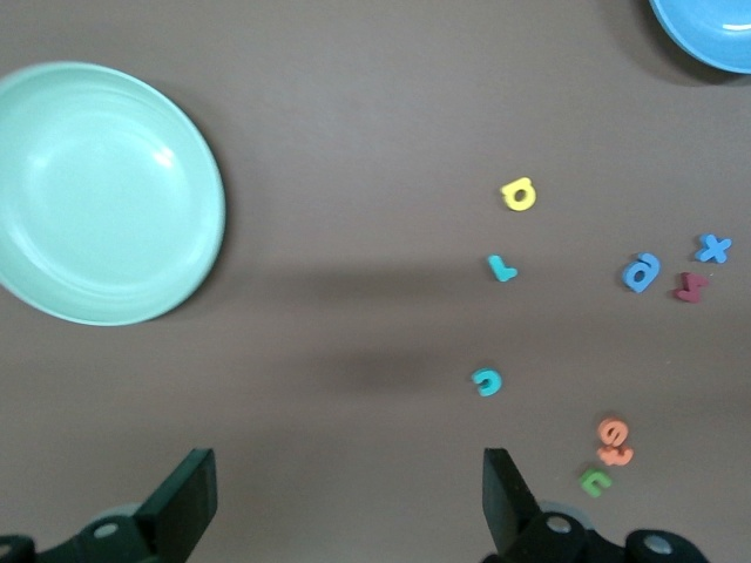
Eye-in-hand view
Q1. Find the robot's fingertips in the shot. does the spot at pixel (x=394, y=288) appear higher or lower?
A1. higher

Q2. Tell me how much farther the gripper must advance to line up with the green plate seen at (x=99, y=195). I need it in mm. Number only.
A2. 210

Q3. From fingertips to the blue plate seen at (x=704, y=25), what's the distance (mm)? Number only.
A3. 427

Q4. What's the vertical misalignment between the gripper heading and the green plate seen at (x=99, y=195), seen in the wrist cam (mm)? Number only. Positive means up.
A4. 118

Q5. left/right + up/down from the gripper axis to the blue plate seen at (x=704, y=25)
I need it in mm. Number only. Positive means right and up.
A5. 268, 251

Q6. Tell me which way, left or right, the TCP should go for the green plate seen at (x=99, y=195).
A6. left

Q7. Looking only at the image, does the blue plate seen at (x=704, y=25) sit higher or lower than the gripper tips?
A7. higher

